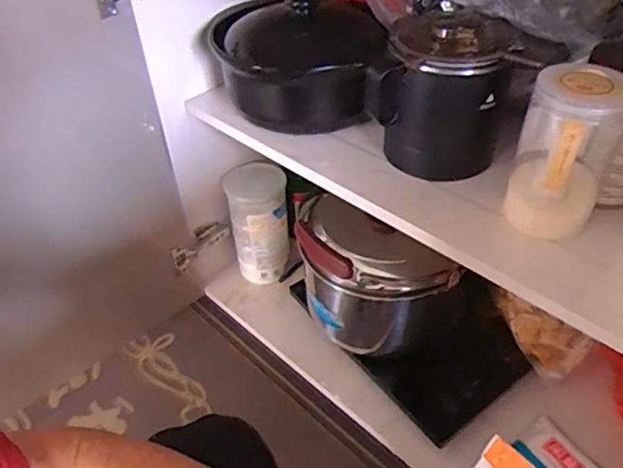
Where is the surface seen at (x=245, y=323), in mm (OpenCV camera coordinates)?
(-115, 156, 915)

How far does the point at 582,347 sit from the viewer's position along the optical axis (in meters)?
0.725

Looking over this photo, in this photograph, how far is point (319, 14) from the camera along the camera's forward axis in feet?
2.206

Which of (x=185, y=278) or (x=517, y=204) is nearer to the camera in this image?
(x=517, y=204)

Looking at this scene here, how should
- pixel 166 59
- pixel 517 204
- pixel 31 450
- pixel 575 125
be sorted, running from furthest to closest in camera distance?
pixel 166 59, pixel 517 204, pixel 575 125, pixel 31 450

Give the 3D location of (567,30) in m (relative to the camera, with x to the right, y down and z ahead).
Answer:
(0.284, -0.225, 0.577)

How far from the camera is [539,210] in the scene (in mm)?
521

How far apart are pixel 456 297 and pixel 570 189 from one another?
35.6 cm

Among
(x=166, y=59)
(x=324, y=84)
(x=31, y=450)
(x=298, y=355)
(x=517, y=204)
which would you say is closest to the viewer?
(x=31, y=450)

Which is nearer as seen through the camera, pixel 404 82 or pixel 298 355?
pixel 404 82

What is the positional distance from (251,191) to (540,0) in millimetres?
477

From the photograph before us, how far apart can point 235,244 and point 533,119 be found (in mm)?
556

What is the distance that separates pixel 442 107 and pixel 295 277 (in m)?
0.472

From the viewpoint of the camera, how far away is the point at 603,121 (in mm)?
444

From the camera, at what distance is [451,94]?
0.542 m

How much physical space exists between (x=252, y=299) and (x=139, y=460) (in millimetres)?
581

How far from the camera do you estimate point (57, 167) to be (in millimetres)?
877

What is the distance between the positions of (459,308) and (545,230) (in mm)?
317

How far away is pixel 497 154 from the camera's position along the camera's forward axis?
59.1cm

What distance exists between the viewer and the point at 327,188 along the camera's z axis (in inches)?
24.55

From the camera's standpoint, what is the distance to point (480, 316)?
80.0cm

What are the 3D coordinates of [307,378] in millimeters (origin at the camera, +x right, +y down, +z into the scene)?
(-7, 226, 820)

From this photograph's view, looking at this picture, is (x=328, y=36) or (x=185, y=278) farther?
(x=185, y=278)
